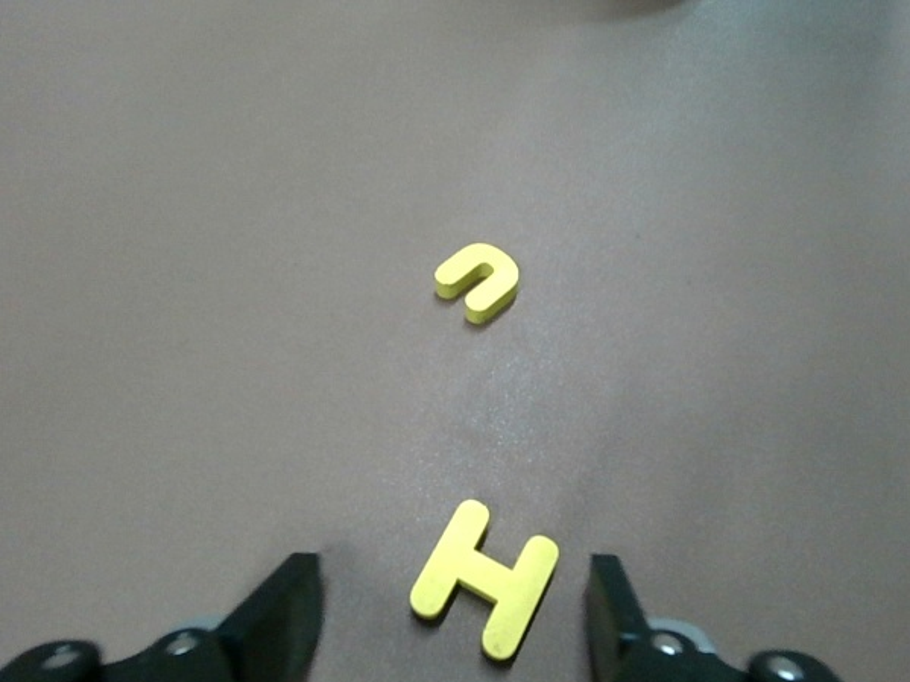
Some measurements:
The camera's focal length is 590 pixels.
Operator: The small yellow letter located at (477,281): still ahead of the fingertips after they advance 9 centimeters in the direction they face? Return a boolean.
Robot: false
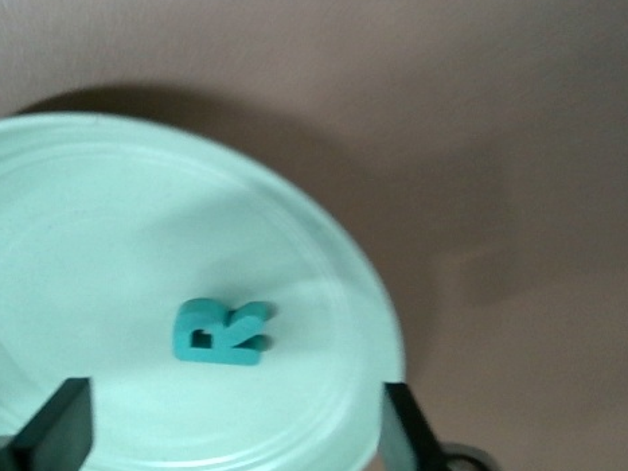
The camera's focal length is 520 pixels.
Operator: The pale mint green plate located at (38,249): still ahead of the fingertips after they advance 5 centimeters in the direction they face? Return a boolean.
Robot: false
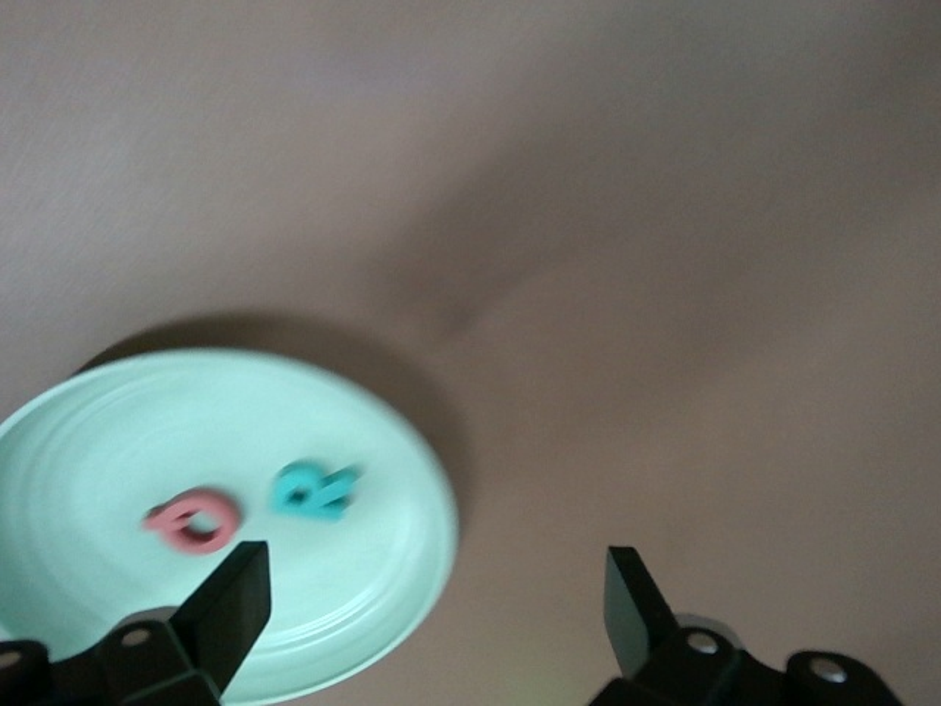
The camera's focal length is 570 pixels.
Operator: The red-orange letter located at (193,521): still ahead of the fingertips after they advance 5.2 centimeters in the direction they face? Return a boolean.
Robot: true
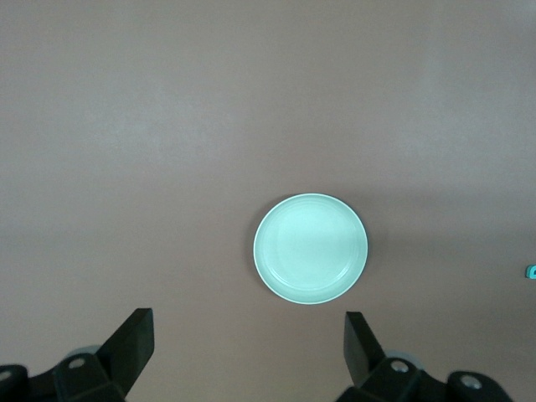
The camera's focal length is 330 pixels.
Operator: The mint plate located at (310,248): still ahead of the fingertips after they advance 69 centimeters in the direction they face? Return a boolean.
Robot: false
